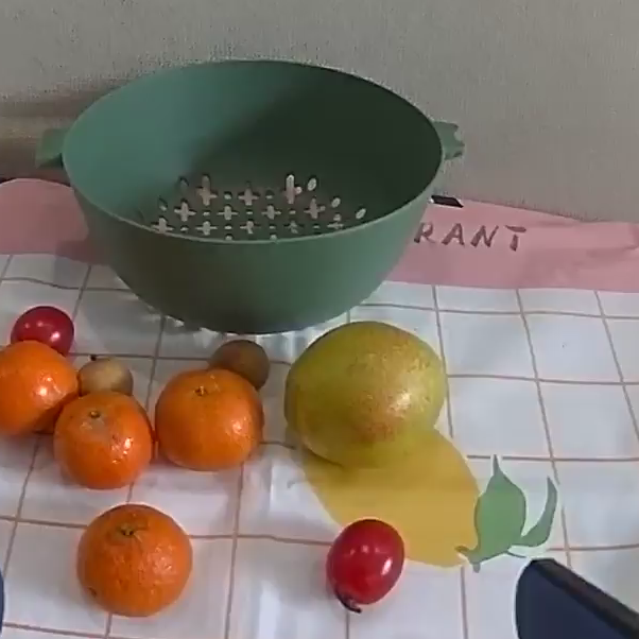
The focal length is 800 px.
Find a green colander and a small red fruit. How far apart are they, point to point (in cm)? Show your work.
Green colander: at (253, 199), depth ≈ 50.1 cm
Small red fruit: at (365, 558), depth ≈ 30.7 cm
Difference in the image plane ≈ 19.1 cm
Depth difference = 50.1 − 30.7 = 19.4 cm
Total distance = √(difference in the image plane² + depth difference²) = √(19.1² + 19.4²) = 27.2 cm
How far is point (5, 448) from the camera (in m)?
0.363
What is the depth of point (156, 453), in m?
0.363
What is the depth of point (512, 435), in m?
0.372
